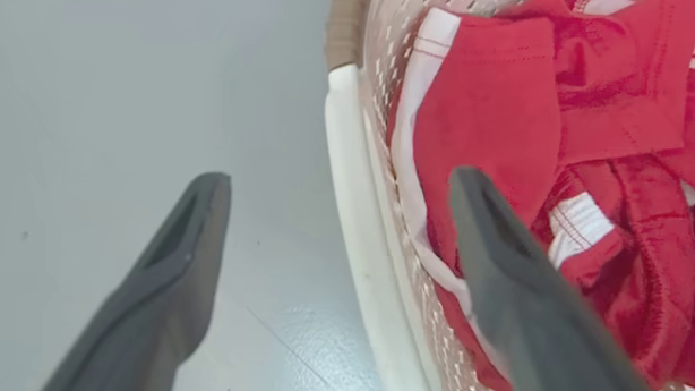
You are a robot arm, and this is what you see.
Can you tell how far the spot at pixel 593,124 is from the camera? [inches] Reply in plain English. The spot at pixel 593,124 appears at a camera distance of 9.1 inches.
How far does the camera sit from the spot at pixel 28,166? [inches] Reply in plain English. The distance from the camera to the spot at pixel 28,166 is 10.8 inches.
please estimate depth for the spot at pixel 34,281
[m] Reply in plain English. Seen from the camera, the spot at pixel 34,281 lies at a depth of 0.274 meters.
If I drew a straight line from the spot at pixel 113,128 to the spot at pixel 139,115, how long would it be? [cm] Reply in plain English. The distance separating the spot at pixel 113,128 and the spot at pixel 139,115 is roughly 1.4 centimeters.
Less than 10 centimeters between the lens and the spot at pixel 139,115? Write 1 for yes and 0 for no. 0
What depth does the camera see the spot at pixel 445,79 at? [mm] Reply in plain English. In this image, the depth of the spot at pixel 445,79 is roughly 223 millimeters.
